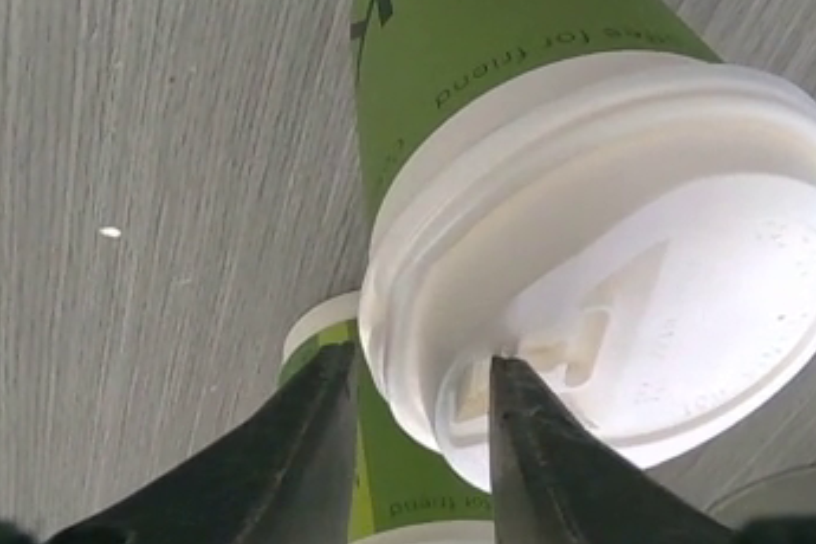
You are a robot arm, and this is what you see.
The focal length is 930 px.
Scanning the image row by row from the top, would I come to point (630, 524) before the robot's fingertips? no
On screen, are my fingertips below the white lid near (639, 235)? yes
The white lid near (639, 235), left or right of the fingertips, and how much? right: 1.3 in
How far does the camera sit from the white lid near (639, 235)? about 5.3 in
